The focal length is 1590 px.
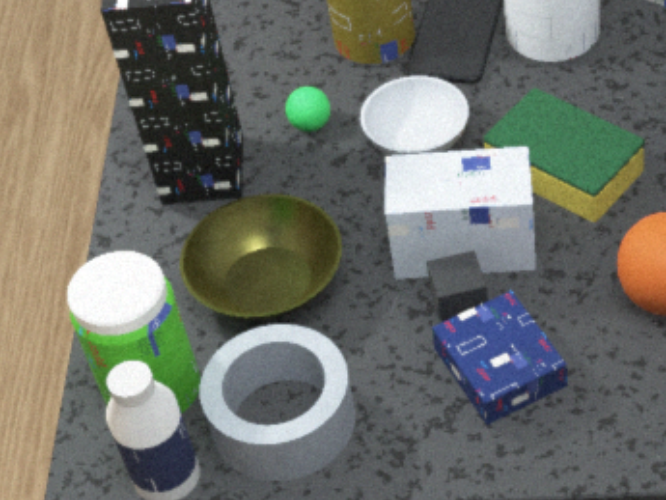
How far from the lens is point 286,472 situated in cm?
115.5

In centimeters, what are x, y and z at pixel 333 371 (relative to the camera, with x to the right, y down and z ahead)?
(0.0, 8.9, 116.3)

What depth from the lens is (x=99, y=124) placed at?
268.8cm

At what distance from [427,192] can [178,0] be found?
0.23 meters

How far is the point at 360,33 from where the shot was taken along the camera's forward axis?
1.42 metres

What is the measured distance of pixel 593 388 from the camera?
3.871 ft

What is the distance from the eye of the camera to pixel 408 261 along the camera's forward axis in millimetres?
1259

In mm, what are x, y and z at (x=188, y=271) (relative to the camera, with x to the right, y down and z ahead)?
(-113, 17, 1269)

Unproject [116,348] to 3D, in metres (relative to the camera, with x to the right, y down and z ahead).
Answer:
(-0.151, 0.070, 1.134)

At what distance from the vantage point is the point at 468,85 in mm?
1414

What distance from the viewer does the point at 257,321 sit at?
1266 mm

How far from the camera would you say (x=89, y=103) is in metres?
2.73

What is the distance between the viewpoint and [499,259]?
49.41 inches
